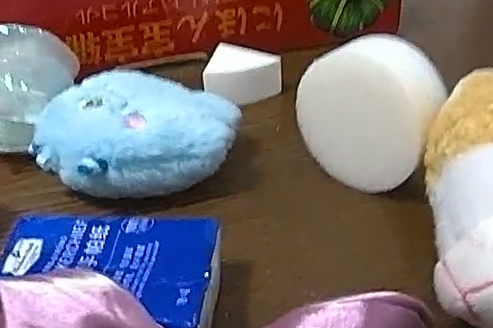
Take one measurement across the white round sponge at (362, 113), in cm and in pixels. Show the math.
True size: about 6.6 cm
Edge pixels: (337, 179), (394, 36)
Apparent size = sqrt((394 - 337)^2 + (179 - 36)^2) = 154 px
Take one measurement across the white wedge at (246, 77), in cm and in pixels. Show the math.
True size: about 4.4 cm
Edge pixels: (205, 67), (282, 86)
Apparent size = sqrt((282 - 205)^2 + (86 - 67)^2) = 79 px
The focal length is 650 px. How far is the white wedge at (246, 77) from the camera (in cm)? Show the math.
Depth = focal length * true size / apparent size = 650 * 4.4 / 79 = 36.2 cm
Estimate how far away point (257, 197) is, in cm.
27.3
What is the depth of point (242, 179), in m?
0.286
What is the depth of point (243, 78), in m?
0.338
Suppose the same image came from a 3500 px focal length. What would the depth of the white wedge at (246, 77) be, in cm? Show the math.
Depth = focal length * true size / apparent size = 3500 * 4.4 / 79 = 194.9 cm
